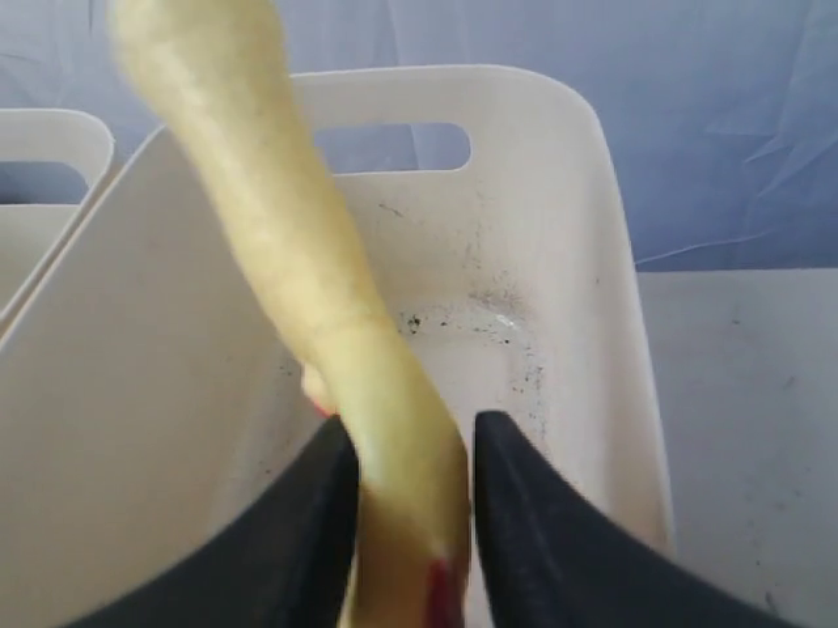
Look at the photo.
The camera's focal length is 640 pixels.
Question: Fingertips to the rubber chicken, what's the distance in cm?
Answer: It measures 7.8 cm.

